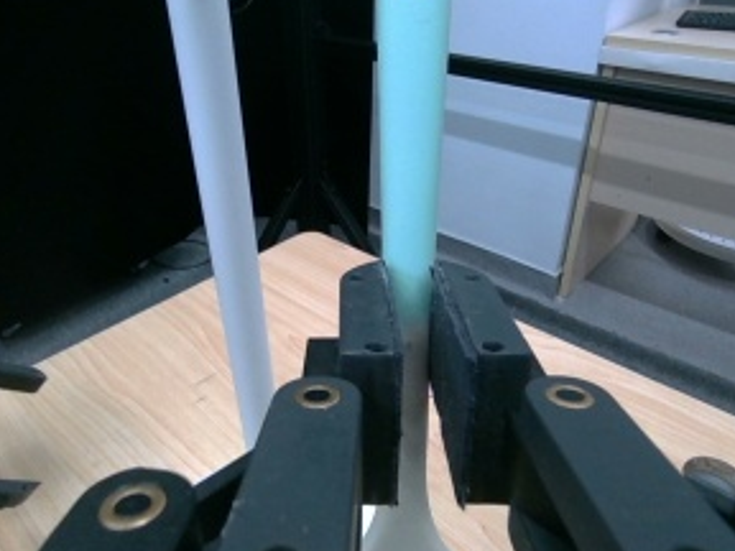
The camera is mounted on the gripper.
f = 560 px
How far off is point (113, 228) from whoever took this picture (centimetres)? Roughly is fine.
162
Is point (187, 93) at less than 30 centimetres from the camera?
Yes.
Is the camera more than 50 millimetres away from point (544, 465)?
Yes.
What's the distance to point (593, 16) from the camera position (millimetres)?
1248
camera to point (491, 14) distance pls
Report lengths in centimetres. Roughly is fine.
141
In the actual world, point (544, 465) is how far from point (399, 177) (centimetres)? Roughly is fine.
5
